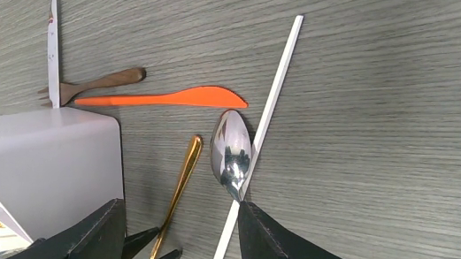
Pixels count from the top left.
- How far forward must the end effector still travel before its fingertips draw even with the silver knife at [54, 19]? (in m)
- 0.239 metres
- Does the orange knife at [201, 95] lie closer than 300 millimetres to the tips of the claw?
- Yes
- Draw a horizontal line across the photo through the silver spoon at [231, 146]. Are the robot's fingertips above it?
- No
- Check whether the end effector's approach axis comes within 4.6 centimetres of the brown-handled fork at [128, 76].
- No
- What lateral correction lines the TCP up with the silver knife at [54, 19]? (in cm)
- 12.6 centimetres to the left
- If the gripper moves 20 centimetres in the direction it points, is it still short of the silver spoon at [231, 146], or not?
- No
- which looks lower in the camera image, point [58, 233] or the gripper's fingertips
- Point [58, 233]
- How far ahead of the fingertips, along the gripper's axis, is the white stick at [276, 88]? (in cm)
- 8.7 centimetres
